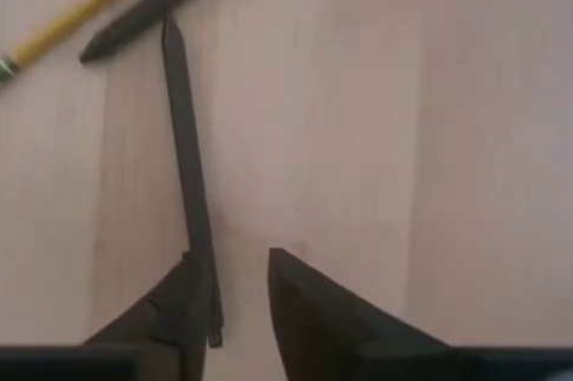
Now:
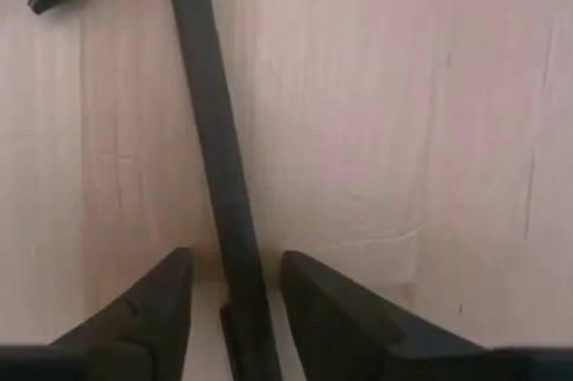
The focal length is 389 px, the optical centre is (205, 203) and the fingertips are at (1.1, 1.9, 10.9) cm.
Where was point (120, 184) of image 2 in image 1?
[124, 185]
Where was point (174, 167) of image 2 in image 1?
[159, 174]
